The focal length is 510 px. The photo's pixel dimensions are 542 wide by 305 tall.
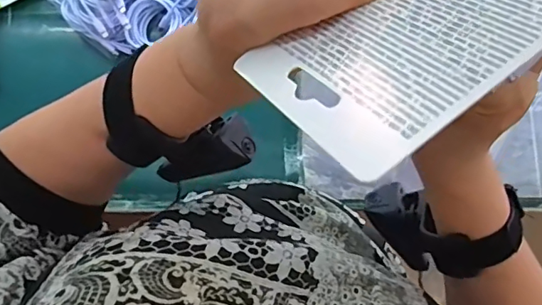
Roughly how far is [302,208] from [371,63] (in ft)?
0.741

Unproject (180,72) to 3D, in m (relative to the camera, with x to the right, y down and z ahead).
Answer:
(-0.048, -0.043, 0.271)

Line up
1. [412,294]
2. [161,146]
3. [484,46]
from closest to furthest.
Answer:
1. [484,46]
2. [412,294]
3. [161,146]

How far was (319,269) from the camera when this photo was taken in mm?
283

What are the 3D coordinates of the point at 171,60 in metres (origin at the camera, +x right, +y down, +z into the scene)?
(-0.053, -0.050, 0.271)

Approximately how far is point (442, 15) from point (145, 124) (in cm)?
18.0

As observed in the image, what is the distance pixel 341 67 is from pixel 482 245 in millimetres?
204

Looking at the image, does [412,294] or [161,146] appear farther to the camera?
[161,146]

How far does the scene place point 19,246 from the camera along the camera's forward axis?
29.3cm

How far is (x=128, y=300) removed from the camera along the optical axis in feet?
0.753

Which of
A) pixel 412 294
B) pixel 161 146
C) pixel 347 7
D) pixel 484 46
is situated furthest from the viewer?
pixel 161 146

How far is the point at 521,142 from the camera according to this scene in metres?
0.733

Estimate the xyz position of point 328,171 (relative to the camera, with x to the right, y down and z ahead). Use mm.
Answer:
(85, 27, 743)

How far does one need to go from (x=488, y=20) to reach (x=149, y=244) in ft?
0.614

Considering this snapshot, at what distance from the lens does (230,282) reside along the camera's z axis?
0.260m

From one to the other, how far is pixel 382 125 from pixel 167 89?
15.4 centimetres

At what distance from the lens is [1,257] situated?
282 mm

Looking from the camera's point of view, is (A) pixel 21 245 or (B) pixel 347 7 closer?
(B) pixel 347 7

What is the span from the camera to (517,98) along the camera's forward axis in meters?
0.252

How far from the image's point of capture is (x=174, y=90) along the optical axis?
0.275m

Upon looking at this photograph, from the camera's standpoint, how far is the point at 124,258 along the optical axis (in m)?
0.249

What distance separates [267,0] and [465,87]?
0.280 ft
